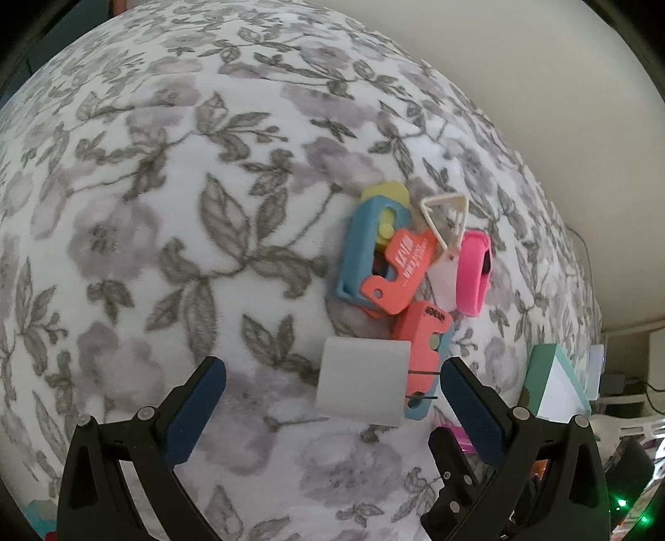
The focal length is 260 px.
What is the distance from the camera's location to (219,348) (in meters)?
0.119

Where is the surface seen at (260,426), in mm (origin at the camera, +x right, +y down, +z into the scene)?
(-37, 74, 117)

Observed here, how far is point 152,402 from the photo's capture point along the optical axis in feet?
0.327

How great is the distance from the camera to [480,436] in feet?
0.221

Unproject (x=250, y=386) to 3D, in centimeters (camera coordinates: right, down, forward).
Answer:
(-4.2, 5.2, 12.0)

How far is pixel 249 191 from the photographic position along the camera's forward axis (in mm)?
140

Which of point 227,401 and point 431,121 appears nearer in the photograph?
point 227,401

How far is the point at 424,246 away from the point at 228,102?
0.582 ft

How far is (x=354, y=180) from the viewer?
16.6 centimetres

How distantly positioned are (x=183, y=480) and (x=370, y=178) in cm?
22.9

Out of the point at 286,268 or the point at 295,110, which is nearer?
the point at 286,268

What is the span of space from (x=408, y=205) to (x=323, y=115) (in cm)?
9.8

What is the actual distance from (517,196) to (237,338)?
0.342m

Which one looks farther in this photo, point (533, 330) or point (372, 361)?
point (533, 330)

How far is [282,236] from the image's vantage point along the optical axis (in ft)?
0.464

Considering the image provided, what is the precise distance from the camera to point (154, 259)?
0.114m

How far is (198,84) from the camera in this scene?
138 mm

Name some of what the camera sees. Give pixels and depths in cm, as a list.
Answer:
- orange tag (405, 270): 14.0 cm
- blue holder (356, 254): 13.8 cm
- pink wristband (472, 274): 13.7 cm
- cream clip (445, 216): 18.8 cm
- white charger plug (362, 384): 10.8 cm
